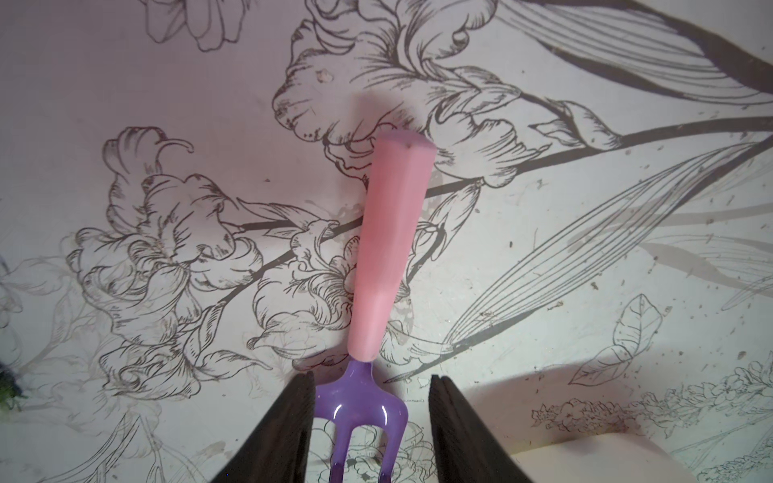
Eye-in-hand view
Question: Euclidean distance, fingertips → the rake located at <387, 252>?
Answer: 4.9 cm

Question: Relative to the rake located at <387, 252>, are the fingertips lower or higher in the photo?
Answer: lower

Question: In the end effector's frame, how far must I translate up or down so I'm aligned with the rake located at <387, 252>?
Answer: up: 3.0 cm

